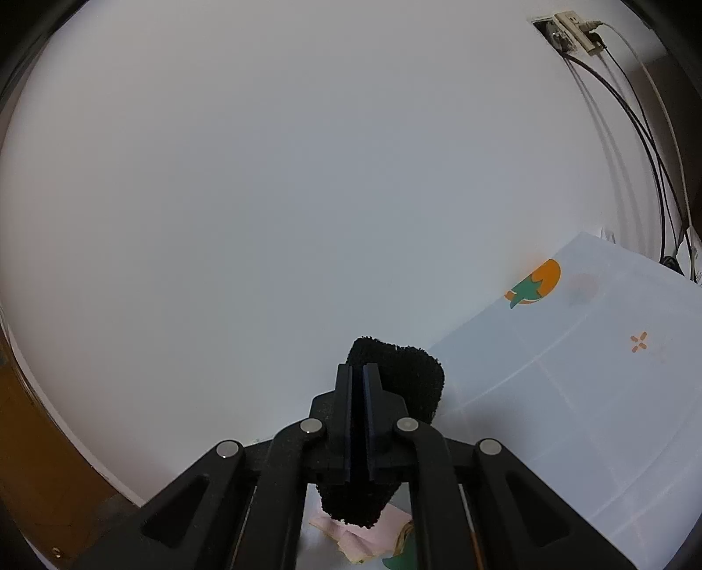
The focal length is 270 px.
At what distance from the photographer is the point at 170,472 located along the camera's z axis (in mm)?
609

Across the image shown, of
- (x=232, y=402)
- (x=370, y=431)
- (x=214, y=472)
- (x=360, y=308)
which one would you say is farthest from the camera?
(x=232, y=402)

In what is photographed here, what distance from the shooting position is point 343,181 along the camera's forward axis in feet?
0.951

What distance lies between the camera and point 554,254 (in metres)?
0.310

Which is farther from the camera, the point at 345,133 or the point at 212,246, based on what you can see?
the point at 212,246

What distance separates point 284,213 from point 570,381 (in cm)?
35.0

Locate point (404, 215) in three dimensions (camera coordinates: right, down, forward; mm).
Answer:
(61, -101, 304)

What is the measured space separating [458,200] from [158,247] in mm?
417

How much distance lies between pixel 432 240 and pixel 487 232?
75 millimetres

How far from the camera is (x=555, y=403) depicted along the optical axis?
174mm

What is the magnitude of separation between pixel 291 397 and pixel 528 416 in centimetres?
35.2

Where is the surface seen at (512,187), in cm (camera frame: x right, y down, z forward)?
(20.4, -14.6, 28.1)

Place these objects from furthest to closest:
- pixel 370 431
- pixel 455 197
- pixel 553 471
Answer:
pixel 455 197 → pixel 553 471 → pixel 370 431

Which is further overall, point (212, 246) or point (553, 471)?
point (212, 246)

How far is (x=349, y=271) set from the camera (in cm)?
33.4

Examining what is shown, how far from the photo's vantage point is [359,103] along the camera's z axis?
0.820ft

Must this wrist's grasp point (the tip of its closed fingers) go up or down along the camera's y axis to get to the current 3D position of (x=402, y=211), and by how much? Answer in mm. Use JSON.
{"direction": "up", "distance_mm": 142}

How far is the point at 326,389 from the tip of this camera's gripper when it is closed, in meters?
0.304

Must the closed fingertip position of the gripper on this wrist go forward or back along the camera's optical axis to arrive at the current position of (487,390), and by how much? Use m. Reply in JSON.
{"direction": "forward", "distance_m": 0.118}

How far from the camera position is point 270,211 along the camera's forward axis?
0.304 m

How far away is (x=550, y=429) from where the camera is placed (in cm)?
16.0

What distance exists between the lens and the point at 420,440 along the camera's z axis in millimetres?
69

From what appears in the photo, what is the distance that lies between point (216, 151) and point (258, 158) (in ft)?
0.196

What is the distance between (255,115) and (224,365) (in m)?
0.371

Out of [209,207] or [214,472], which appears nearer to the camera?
[214,472]

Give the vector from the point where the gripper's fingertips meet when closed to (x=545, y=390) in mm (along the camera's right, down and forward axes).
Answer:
(175, 45, 63)

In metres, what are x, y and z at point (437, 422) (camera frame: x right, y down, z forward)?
(0.091, 0.129, 0.259)
